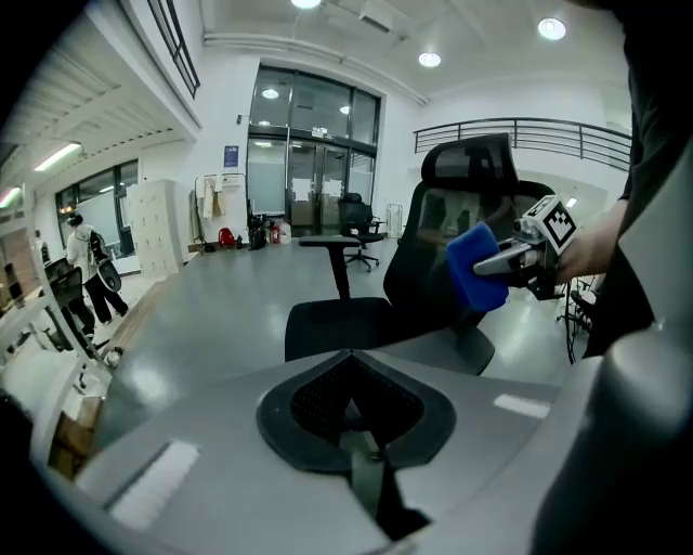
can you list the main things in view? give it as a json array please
["office chairs", "blue object", "gripper with a black and white marker", "lockers", "clothes rack", "red bag", "glass doors", "railing", "ceiling lights", "person with a bag"]
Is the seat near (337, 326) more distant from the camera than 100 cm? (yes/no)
no
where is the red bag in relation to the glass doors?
on the floor, left of them
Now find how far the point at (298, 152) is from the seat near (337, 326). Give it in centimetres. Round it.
426 cm
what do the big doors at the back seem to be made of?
glass with dark metal frames
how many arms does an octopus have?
an octopus has eight arms.
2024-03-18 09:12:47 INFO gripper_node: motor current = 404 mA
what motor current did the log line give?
the log line gave a motor current of 404 mA.
